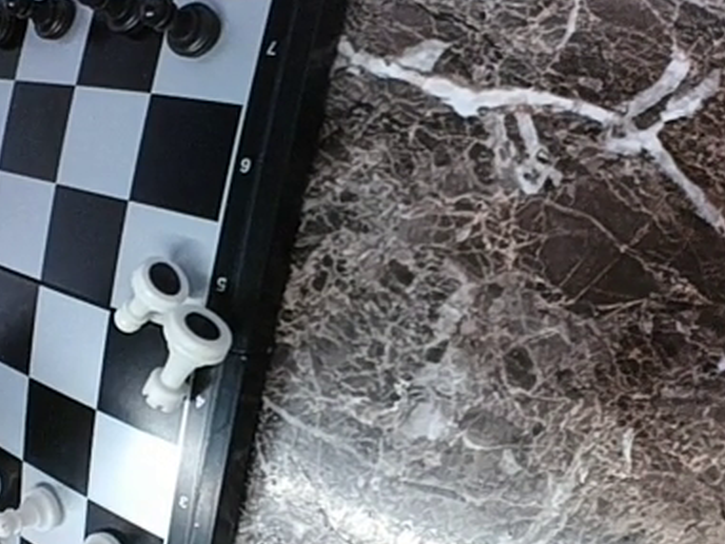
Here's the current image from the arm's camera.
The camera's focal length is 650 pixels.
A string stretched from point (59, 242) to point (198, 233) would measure 53mm.
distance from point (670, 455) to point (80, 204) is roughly 180mm
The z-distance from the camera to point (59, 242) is 188mm.
